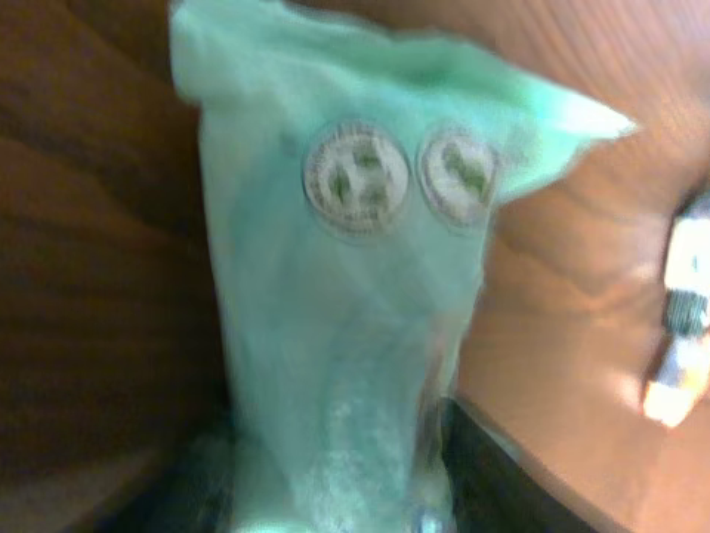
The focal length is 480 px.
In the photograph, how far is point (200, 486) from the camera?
6.9 centimetres

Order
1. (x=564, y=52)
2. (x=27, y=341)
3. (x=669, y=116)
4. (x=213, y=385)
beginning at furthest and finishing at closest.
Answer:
(x=669, y=116), (x=564, y=52), (x=213, y=385), (x=27, y=341)

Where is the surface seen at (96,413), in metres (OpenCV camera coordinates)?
(-0.043, 0.024, 0.077)

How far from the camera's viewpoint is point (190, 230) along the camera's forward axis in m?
0.082

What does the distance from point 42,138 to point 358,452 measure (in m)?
0.066

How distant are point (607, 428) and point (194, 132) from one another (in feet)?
1.219

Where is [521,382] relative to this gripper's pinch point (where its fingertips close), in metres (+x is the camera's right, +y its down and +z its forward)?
(0.077, 0.015, 0.115)

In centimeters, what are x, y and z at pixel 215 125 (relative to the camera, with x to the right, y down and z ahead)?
(-2.2, -2.3, 7.5)

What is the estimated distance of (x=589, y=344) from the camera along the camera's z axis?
27.0 centimetres

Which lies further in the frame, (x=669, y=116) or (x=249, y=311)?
(x=669, y=116)

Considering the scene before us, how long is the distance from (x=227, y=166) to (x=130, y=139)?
0.049 feet

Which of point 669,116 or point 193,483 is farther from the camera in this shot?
point 669,116

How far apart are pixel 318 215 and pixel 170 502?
0.045 metres

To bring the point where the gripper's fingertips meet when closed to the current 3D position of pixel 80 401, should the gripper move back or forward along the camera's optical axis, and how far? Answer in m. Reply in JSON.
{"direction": "back", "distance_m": 0.021}

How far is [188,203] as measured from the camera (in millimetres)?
80

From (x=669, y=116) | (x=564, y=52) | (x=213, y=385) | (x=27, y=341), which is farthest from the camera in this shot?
(x=669, y=116)

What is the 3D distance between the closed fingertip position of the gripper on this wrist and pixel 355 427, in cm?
2.0

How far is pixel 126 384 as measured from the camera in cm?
7.9

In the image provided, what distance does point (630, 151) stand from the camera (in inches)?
9.59

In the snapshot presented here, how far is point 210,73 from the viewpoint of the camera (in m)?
0.074

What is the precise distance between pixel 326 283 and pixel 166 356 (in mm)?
33

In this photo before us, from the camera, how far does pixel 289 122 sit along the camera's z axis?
7.6cm

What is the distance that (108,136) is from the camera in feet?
0.225

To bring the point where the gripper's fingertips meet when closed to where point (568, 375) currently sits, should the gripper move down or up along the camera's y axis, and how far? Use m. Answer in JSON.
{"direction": "down", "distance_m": 0.022}

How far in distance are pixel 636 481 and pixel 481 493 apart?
558 mm

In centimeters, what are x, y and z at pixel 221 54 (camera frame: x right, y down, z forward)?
(-2.1, -3.3, 7.4)

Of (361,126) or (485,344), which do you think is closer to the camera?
(361,126)
